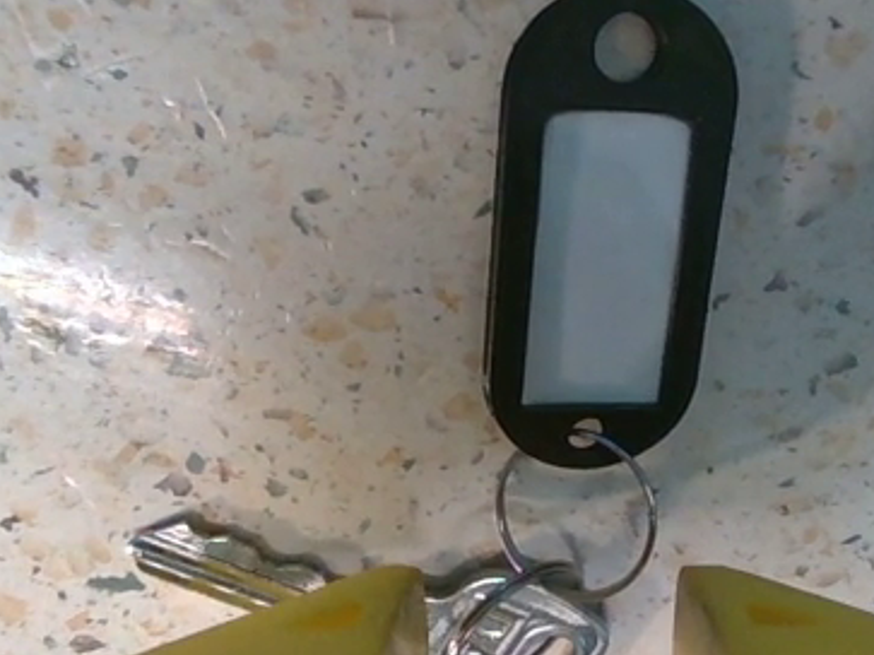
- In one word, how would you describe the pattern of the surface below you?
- Speckled
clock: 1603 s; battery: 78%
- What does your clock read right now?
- 1603 s
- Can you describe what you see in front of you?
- I see a black key tag with a blank label, joined by metal rings to a silver key. They are on a pale speckled surface, with a bright reflection off to the left. The yellow tips of my gripper show at the bottom of the view.
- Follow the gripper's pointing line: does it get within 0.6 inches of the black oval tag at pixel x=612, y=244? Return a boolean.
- False
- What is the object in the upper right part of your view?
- A black key tag
